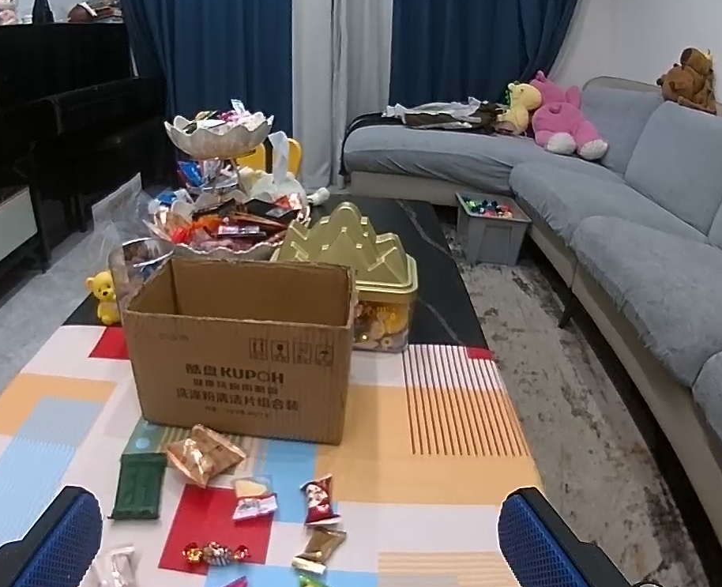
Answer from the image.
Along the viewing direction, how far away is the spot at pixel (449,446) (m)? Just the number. 0.530
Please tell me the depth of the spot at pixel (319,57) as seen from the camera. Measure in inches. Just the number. 99.4
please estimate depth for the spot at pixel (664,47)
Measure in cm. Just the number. 195.6
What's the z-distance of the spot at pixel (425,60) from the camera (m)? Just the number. 2.638
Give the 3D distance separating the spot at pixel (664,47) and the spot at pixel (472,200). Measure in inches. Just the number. 57.0
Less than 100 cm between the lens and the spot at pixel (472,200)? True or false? false
